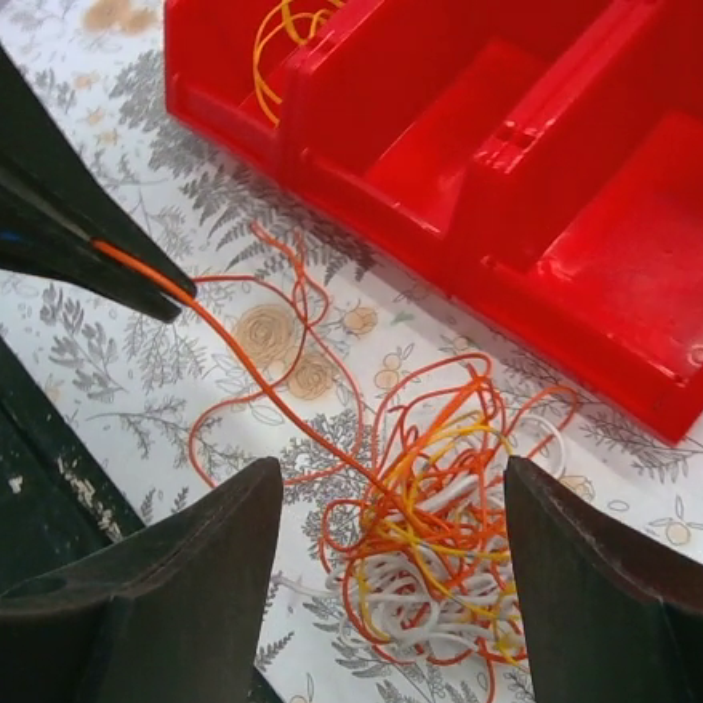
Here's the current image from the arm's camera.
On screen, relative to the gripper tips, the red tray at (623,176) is higher.
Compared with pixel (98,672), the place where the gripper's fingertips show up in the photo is higher.
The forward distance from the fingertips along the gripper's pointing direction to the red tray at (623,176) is 8.5 in.
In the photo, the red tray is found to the right of the gripper.
